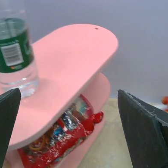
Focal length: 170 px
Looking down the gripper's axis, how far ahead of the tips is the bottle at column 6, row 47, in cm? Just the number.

7.9

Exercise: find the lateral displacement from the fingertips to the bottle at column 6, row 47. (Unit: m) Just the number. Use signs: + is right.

-0.082

